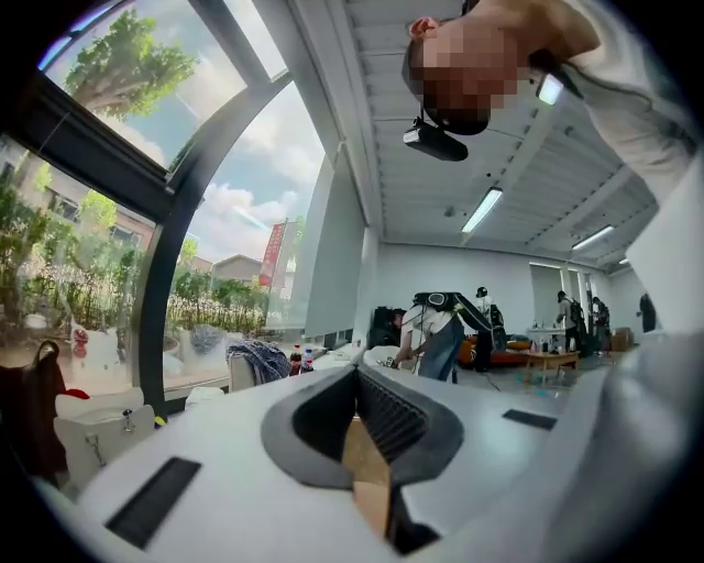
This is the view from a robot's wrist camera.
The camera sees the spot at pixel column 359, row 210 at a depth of 2.48 meters.
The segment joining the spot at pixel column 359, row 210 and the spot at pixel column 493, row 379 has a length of 3.38 meters.
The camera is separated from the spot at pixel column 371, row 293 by 2.93 meters.
